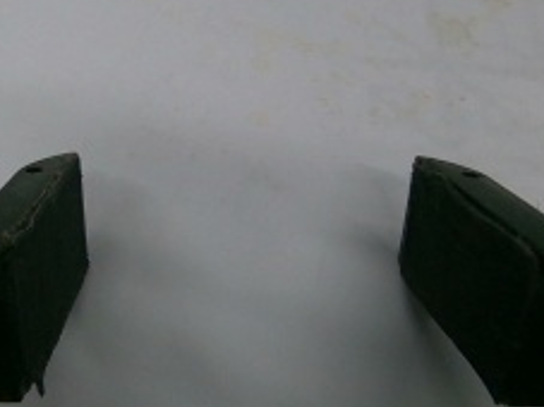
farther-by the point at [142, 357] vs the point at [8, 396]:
3 centimetres
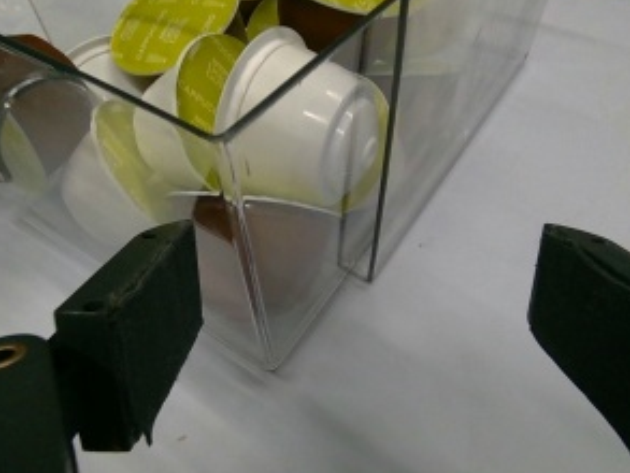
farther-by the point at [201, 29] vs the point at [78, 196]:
3 centimetres
